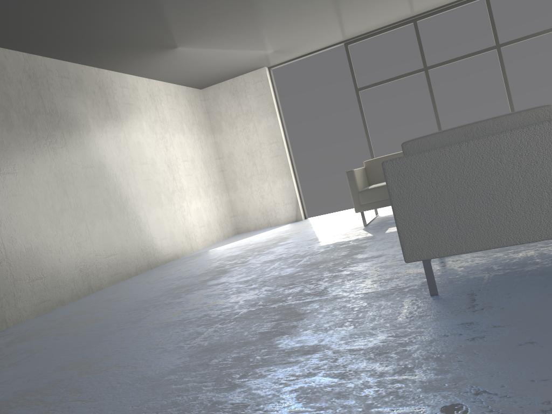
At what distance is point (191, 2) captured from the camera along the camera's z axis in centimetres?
455

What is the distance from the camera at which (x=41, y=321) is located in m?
3.89

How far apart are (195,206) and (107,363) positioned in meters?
4.93

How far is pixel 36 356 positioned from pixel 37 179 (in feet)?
7.77

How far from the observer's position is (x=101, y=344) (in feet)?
8.49

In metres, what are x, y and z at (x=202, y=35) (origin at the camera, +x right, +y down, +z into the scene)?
(-0.84, -1.97, 5.48)

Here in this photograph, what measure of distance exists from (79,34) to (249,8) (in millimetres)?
1731

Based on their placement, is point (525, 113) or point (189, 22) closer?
point (525, 113)

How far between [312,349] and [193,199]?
553 centimetres

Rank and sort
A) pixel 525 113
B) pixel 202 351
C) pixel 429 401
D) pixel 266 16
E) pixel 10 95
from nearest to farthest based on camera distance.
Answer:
pixel 429 401 < pixel 525 113 < pixel 202 351 < pixel 10 95 < pixel 266 16

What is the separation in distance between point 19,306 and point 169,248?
7.57ft

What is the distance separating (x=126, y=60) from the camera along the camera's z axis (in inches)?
223

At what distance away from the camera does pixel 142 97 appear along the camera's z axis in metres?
6.40

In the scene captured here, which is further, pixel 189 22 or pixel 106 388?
pixel 189 22

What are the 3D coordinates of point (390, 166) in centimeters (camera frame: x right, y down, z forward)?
(47, -17, 197)

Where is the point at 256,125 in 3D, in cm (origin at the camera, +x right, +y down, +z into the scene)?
(-31, -131, 771)

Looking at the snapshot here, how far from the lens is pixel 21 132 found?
4.51 m

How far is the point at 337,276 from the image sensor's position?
2.83 metres

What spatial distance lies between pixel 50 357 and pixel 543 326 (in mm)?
2355

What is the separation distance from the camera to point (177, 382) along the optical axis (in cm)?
171

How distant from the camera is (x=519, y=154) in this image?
5.89 ft

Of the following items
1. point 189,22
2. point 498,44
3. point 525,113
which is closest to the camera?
point 525,113

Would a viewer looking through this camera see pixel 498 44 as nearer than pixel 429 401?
No
